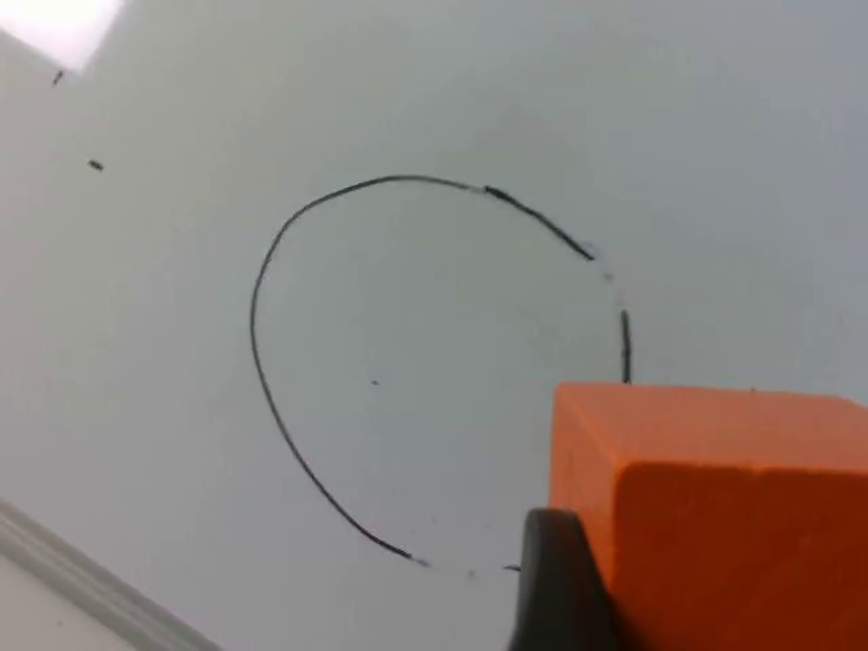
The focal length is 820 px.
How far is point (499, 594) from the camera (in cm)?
28.9
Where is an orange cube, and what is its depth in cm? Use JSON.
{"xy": [733, 516], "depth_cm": 9.0}
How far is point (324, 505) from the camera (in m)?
0.29
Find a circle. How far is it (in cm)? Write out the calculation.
Pixel: (434, 368)
Opposite edges: (333, 506), (515, 199)
Size in pixels = √((515 - 333)² + (506 - 199)²) = 357 px
Real size ≈ 12.8 cm
Depth = focal length · real size / size in pixels = 820 · 12.8 / 357 = 29.4 cm
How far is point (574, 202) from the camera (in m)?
0.30
